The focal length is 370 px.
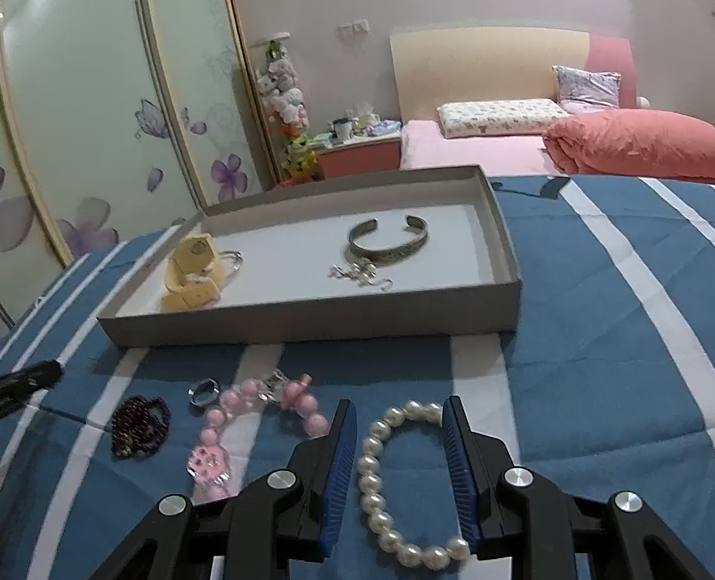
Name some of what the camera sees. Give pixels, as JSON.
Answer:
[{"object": "white pearl bracelet", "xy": [401, 484]}]

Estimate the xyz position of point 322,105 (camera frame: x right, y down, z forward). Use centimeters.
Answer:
(-23.8, -113.3, 206.4)

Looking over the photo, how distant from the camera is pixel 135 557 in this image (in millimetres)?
48

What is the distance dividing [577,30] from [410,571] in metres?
2.498

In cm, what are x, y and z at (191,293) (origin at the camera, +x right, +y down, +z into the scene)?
(-13.8, 0.1, 28.3)

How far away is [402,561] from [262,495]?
7.7cm

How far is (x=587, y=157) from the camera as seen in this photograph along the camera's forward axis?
893mm

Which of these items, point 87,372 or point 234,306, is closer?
point 234,306

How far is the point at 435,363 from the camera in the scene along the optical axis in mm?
192

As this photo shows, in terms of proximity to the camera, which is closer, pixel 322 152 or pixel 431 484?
pixel 431 484

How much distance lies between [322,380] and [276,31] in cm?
234.3

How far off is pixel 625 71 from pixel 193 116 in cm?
238.9

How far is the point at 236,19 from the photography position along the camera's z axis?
1725mm

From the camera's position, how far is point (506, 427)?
149 mm

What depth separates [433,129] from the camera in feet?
5.883

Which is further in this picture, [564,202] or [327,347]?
[564,202]

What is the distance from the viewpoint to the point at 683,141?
739 mm

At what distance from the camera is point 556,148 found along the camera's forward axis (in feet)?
3.951
